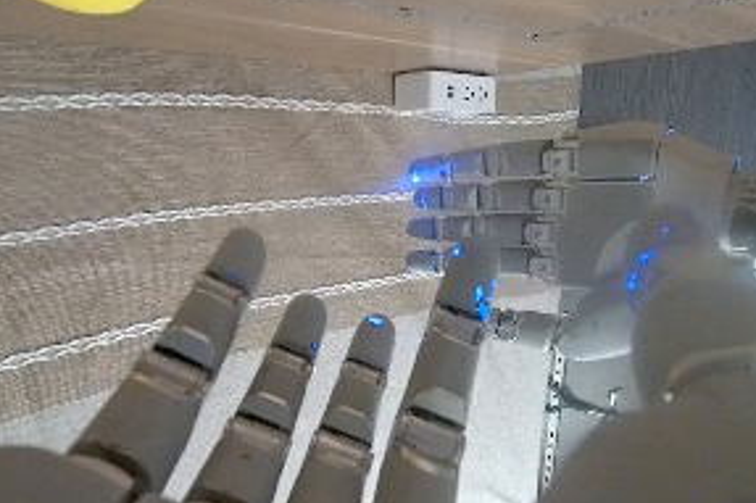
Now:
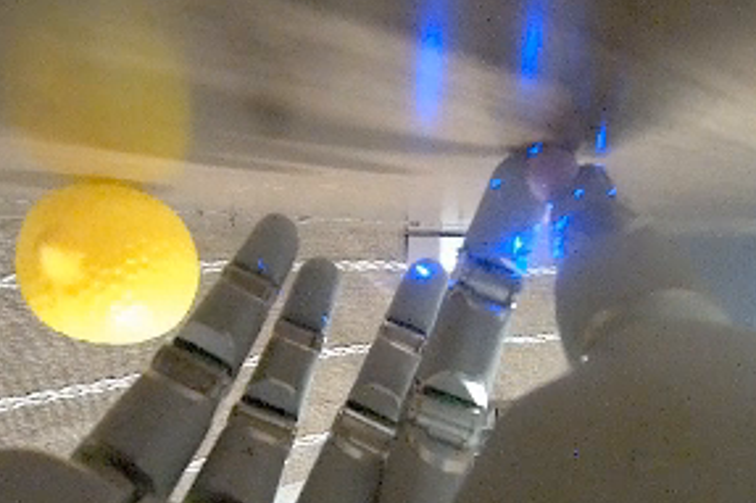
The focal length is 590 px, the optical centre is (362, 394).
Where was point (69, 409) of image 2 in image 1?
[45, 250]
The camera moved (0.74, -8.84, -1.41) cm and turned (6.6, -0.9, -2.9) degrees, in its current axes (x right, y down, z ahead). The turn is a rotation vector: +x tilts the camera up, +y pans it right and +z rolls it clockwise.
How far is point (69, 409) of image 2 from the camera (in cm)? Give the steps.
Match in image 1: (45, 250)
Lens distortion: small, but non-square pixels can throw off triangulation
Depth ≈ 59.2 cm
